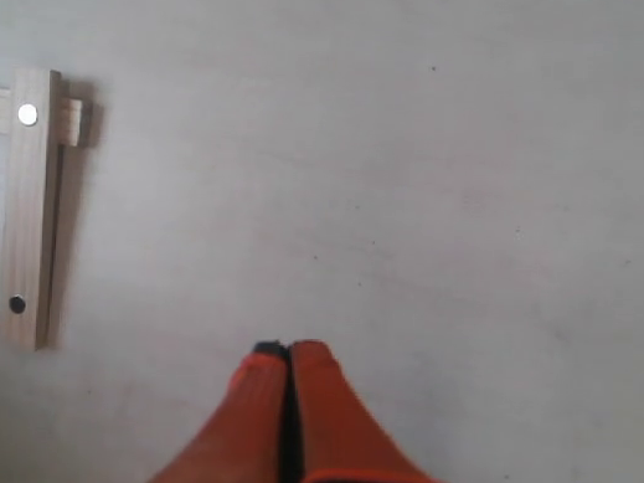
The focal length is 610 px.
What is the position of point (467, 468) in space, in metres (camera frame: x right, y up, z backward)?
(0.050, -0.078, -0.217)

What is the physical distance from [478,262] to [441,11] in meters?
0.09

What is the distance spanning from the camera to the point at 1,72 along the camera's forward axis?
253 mm

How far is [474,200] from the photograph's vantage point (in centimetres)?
21.3

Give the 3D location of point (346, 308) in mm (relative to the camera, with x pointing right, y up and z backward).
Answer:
(9, -24, -224)

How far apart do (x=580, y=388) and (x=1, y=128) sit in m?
0.24

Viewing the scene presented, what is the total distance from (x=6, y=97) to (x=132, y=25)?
0.198 ft

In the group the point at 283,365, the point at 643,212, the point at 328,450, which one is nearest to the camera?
the point at 328,450

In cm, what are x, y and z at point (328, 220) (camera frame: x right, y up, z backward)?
(0.2, 0.8, -22.5)

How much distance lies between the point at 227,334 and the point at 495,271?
101 mm

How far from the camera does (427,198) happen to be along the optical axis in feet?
0.71

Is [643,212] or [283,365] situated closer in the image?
[283,365]

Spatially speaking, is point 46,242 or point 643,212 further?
point 46,242

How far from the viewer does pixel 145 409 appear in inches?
9.56

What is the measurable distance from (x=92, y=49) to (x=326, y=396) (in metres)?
0.20

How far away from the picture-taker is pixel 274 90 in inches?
8.96

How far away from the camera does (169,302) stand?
0.24 metres

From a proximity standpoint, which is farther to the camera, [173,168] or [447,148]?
[173,168]

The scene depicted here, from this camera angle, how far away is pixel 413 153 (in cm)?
21.7

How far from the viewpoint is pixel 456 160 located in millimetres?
214

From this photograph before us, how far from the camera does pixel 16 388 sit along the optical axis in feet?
0.84

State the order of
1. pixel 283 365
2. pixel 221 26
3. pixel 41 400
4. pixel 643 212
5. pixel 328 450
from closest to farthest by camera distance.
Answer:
pixel 328 450
pixel 283 365
pixel 643 212
pixel 221 26
pixel 41 400

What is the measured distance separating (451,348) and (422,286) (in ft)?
0.08
